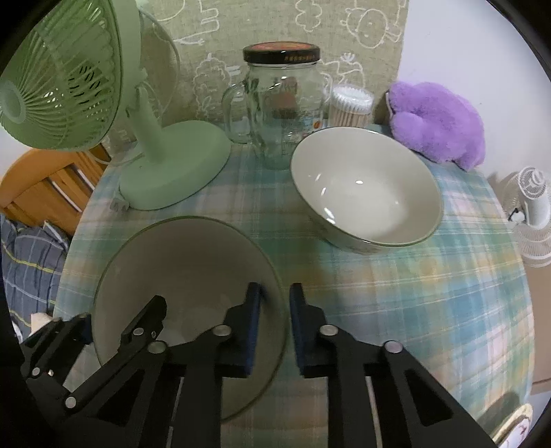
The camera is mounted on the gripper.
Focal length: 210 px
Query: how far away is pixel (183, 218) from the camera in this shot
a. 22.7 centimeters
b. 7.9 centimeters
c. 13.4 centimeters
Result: c.
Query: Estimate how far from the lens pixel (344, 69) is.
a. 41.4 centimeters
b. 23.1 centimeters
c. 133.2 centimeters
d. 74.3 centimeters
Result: b.
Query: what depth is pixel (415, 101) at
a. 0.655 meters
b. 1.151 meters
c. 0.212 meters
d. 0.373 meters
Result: c.
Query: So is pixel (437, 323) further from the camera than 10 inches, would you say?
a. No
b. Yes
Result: a.
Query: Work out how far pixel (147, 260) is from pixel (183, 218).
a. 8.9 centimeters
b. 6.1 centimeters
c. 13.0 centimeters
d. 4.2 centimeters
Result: d.
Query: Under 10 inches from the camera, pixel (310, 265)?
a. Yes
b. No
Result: a.
